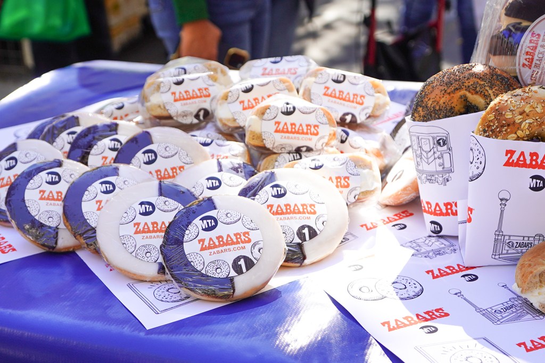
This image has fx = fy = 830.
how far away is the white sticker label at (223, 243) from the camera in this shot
66.5 cm.
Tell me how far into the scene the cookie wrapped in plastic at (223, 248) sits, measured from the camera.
66.4 cm.
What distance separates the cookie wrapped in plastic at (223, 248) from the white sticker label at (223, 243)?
0.4 cm.
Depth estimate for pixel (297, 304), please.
66.3 cm.
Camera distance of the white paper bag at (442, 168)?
72.6 cm.
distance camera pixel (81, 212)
73.3 cm.
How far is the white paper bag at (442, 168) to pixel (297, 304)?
18.1 cm.
